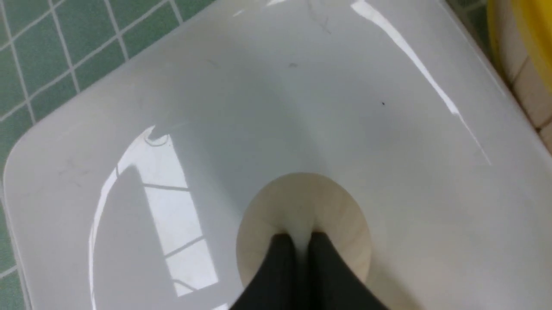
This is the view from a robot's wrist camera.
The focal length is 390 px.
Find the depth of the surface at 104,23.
Approx. 0.251 meters

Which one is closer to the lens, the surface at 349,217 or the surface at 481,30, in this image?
The surface at 349,217

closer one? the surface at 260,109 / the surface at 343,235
The surface at 343,235

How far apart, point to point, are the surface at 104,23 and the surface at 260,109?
Approx. 0.131 meters

